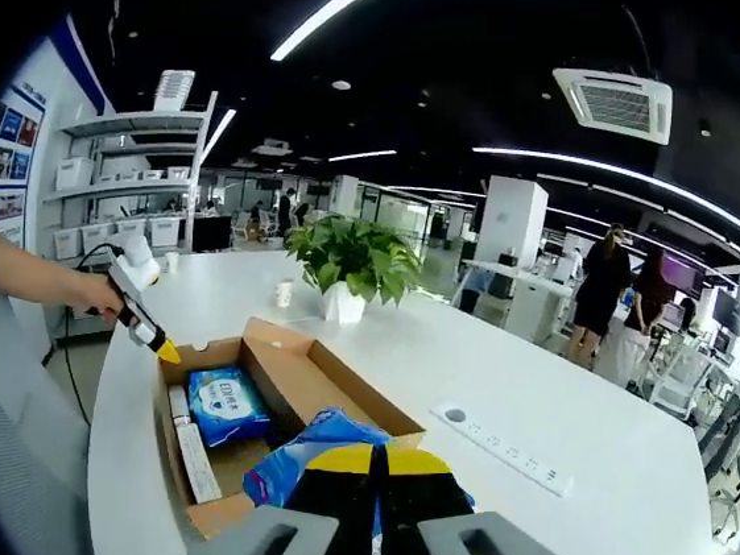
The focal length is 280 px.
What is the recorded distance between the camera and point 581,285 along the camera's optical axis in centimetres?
216.7

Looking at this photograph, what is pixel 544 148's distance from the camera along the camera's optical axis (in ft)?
10.668

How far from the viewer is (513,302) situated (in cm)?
296.4

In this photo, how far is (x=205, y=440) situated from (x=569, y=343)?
9.677 ft

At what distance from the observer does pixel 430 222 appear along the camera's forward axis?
5.923m

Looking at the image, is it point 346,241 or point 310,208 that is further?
point 310,208

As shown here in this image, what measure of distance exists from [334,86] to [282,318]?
10.992 ft

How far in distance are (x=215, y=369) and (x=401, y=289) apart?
0.489 m

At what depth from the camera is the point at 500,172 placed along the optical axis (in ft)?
17.210

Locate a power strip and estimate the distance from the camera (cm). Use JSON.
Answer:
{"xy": [500, 451], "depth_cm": 35.5}

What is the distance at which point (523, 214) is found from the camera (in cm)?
488.3

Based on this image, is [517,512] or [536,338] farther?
[536,338]

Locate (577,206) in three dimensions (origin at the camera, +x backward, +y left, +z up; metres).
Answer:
(-5.009, -4.719, 1.823)

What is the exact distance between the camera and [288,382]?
363mm

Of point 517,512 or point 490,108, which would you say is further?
point 490,108

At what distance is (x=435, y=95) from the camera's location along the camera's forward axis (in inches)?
112.31

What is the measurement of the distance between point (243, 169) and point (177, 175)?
354.2 cm

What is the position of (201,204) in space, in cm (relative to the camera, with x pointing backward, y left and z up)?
(-535.1, 380.1, 175.3)
